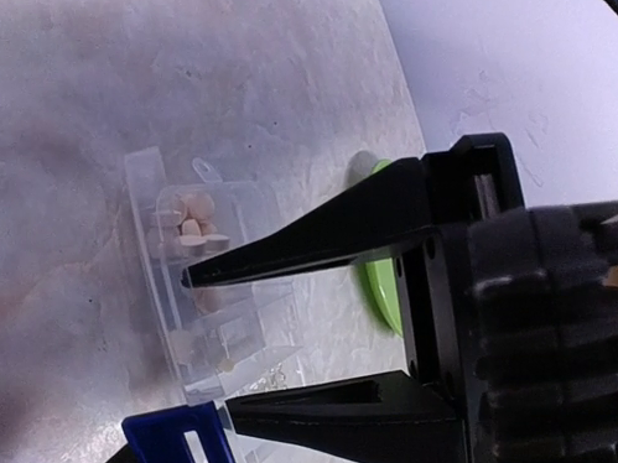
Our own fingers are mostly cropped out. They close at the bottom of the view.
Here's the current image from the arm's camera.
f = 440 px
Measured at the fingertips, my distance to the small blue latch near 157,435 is 3.9 centimetres.
